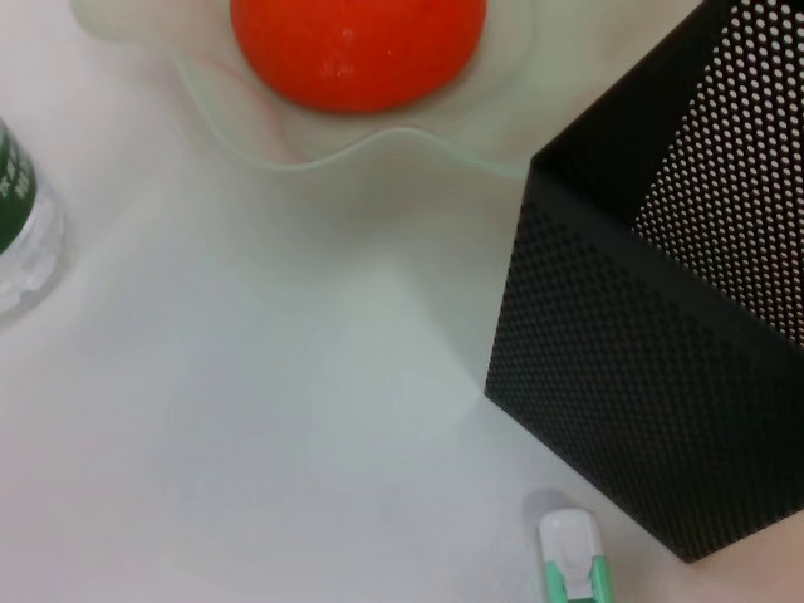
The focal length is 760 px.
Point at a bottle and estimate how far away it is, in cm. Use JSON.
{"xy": [32, 214], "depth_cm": 22.1}
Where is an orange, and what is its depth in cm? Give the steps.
Location: (333, 55)
Opposite edges: (245, 55), (471, 55)
Apparent size = 471 - 245 = 226 px
True size ≈ 7.7 cm
Distance from the camera = focal length × true size / apparent size = 760 × 7.7 / 226 = 25.9 cm
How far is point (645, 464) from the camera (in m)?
0.176
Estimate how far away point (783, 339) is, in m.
0.112
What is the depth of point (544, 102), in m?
0.270
